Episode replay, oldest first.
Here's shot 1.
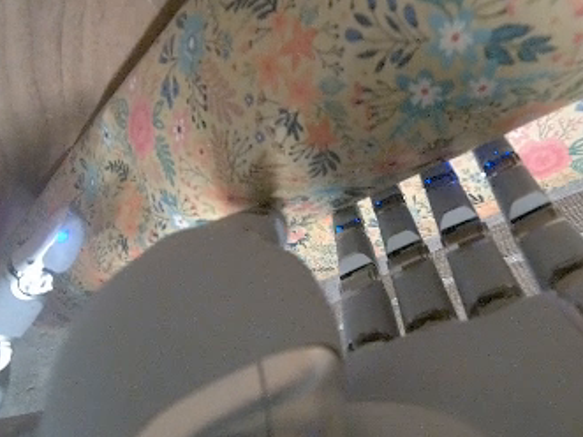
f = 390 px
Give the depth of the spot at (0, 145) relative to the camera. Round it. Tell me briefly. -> 0.21 m or so.
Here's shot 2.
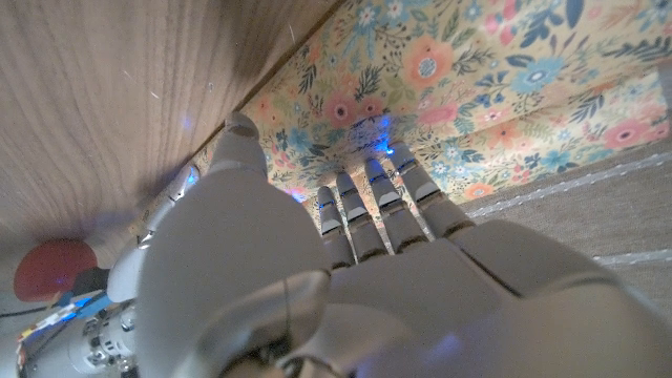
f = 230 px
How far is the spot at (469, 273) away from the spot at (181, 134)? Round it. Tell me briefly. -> Looks like 0.17 m.
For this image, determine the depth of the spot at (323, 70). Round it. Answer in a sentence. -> Its depth is about 0.11 m.
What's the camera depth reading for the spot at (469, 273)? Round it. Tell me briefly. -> Depth: 0.06 m.
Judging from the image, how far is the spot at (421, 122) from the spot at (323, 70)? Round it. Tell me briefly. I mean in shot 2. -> approx 0.05 m
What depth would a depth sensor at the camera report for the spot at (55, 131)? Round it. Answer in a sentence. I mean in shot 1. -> The camera is 0.20 m from the spot at (55, 131).
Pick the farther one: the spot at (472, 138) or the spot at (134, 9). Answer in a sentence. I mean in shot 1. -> The spot at (134, 9), it's more distant.
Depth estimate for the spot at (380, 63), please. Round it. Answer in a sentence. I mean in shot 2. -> It's roughly 0.10 m from the lens.
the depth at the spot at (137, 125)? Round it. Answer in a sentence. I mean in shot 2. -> Its depth is about 0.14 m.
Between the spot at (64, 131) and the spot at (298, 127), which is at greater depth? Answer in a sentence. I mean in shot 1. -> The spot at (64, 131) is the farther one.
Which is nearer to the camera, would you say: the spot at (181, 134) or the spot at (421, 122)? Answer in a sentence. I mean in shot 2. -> The spot at (421, 122) is nearer the lens.
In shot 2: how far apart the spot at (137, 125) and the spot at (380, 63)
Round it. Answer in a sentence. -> They're about 0.14 m apart.
